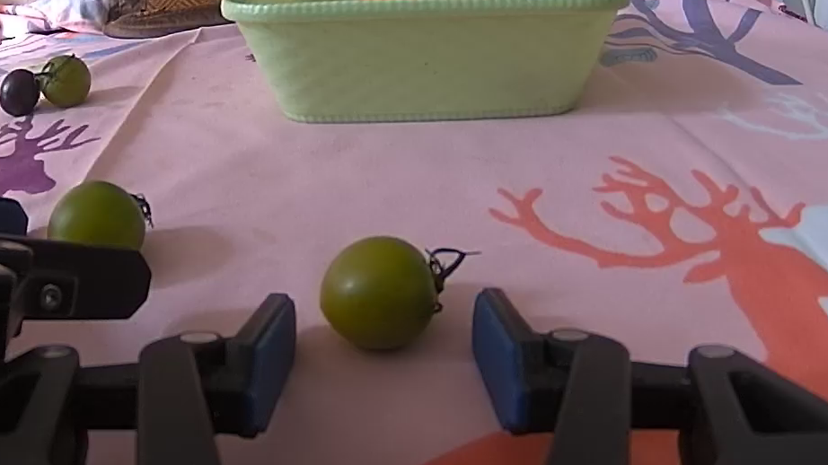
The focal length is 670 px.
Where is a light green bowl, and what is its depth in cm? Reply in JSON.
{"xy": [518, 51], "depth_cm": 25.4}
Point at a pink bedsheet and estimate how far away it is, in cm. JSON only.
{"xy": [753, 180], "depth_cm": 21.6}
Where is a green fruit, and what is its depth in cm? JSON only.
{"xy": [99, 213], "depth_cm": 17.8}
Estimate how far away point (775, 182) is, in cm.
21.3
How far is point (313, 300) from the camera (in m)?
0.175
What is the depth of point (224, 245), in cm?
20.0
